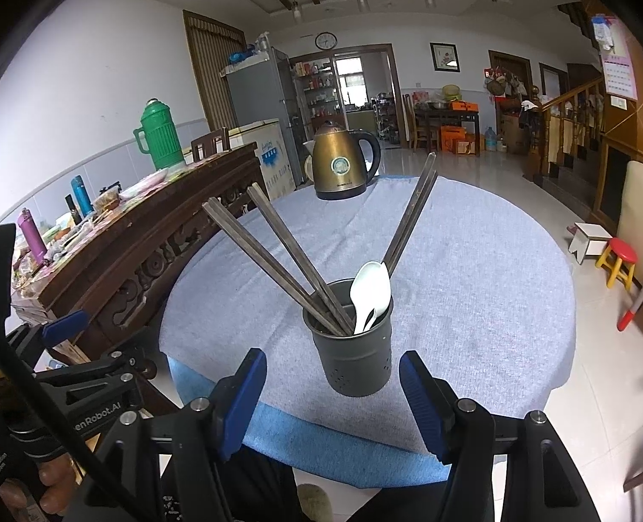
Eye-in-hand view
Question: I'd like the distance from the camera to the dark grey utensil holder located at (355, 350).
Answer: 20.4 cm

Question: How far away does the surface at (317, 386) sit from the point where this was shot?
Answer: 26.6 cm

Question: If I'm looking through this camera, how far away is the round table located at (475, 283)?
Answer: 34.7 cm

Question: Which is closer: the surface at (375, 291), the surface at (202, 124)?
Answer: The surface at (375, 291)

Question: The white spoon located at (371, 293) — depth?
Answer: 21.6 cm

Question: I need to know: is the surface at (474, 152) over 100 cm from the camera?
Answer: Yes

